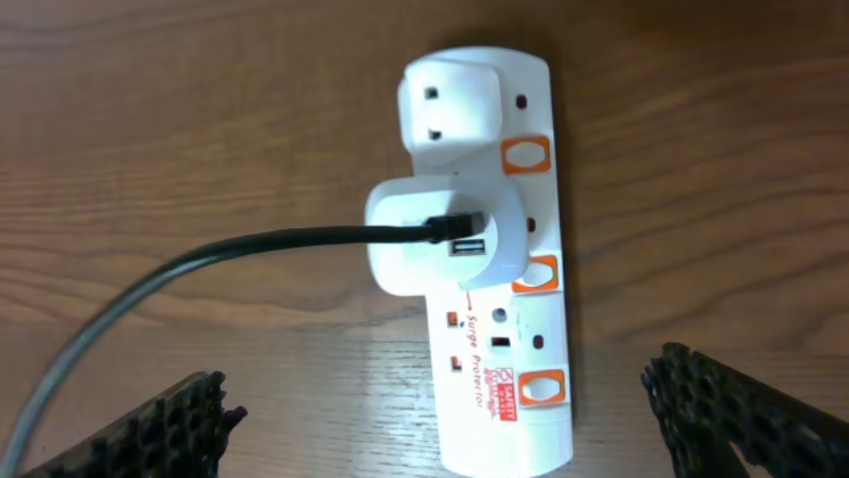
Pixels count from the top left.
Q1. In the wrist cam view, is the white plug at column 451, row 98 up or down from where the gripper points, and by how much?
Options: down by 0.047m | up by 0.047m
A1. up by 0.047m

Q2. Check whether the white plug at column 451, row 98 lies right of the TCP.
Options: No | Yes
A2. Yes

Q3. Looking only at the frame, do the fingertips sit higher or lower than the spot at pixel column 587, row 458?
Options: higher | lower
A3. higher

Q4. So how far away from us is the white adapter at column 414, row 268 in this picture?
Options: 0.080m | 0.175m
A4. 0.175m

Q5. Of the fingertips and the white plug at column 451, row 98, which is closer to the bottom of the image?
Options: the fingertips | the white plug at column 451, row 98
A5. the fingertips

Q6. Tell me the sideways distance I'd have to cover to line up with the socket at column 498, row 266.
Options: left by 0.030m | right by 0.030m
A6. right by 0.030m

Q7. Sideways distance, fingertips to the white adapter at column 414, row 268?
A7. Left by 0.003m

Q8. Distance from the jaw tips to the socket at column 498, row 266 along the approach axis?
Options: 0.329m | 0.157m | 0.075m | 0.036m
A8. 0.075m

